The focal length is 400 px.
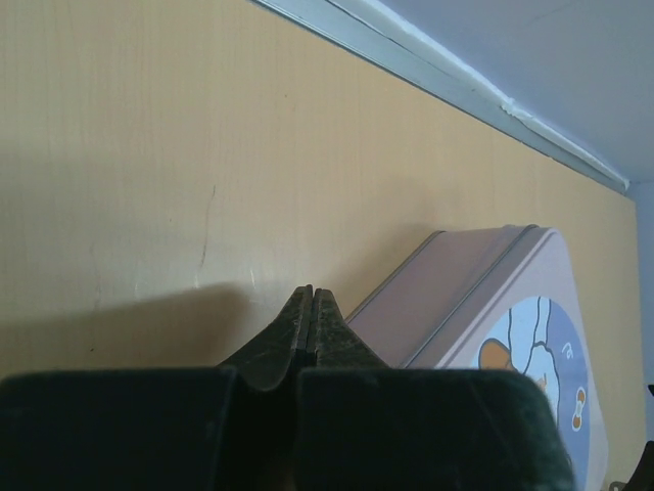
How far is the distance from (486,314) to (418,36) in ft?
0.619

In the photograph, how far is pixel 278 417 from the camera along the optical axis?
49 mm

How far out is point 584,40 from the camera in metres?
0.268

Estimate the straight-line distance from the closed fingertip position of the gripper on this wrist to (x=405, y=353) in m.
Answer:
0.044

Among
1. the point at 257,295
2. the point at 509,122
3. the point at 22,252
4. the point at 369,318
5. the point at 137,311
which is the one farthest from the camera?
the point at 509,122

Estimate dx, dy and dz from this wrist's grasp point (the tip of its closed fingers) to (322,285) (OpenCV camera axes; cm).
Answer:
(0.2, 0.0, 3.7)

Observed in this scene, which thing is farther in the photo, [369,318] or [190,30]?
[369,318]

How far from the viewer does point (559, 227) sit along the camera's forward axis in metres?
0.428

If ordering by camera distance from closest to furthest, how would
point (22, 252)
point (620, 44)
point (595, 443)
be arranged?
1. point (22, 252)
2. point (595, 443)
3. point (620, 44)

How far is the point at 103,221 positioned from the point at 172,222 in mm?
22

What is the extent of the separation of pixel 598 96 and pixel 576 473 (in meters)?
0.313

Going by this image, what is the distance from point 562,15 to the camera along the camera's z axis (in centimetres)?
24.3

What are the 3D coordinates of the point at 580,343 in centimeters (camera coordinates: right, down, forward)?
(14.4, 5.3, 22.7)

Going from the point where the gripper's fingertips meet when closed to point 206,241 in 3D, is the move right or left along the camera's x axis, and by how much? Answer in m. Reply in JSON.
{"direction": "left", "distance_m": 0.039}

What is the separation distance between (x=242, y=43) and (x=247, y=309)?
0.107 m

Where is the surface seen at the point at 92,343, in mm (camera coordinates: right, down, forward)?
(-72, 28, 120)

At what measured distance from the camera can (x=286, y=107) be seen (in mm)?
175

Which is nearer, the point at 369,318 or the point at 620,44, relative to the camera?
the point at 369,318

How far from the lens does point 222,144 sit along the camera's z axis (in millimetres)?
153

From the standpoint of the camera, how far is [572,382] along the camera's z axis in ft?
0.721

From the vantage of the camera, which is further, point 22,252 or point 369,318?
point 369,318

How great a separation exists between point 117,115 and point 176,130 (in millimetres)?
19

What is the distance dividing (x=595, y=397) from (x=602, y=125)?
326 millimetres

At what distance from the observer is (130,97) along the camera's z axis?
0.425ft

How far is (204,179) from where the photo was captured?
14.7 centimetres

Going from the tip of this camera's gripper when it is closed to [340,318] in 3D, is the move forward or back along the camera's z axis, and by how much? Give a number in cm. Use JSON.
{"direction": "back", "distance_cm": 3.9}

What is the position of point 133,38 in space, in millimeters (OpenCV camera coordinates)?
(-65, -70, 131)
